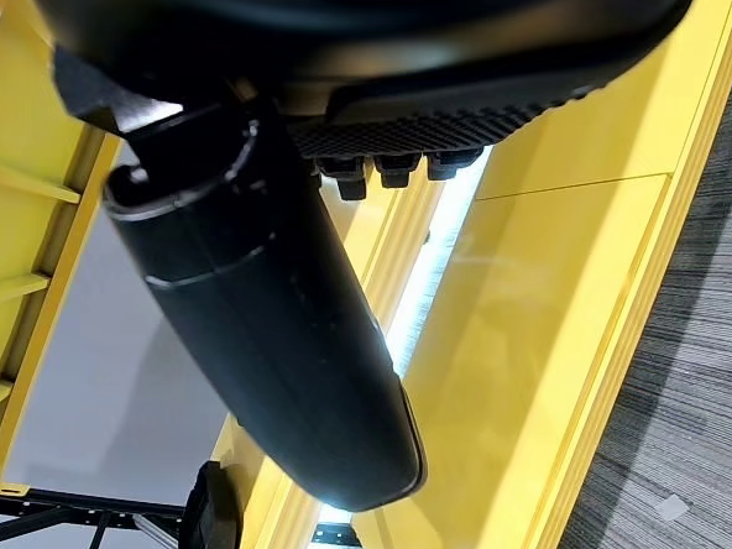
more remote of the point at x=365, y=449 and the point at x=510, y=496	point at x=510, y=496
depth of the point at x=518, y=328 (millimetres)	685
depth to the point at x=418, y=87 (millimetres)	53
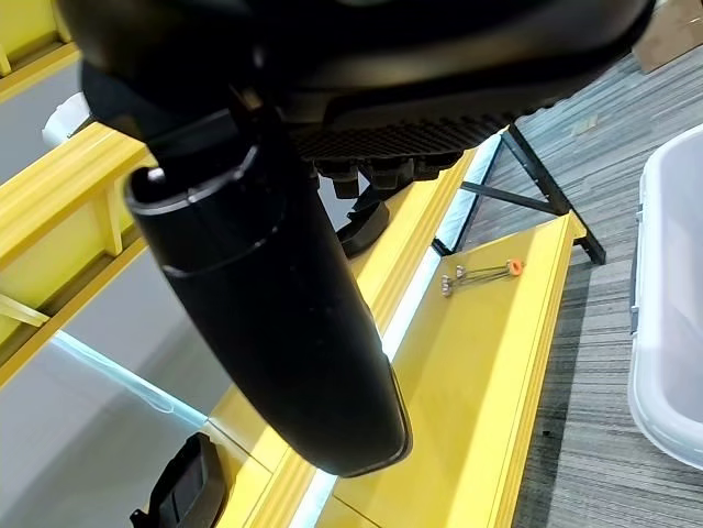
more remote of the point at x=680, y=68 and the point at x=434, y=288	point at x=680, y=68
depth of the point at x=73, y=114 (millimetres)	382
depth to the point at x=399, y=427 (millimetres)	94
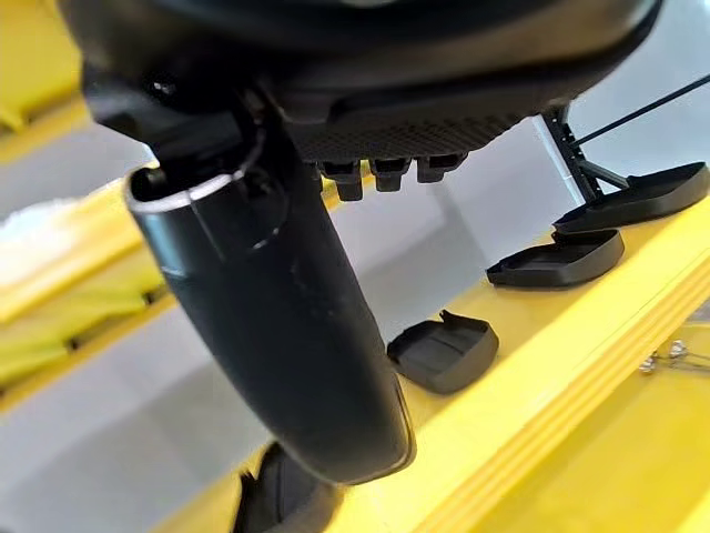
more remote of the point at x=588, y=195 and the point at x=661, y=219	point at x=588, y=195
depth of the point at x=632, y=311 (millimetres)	407
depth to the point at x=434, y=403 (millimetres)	468
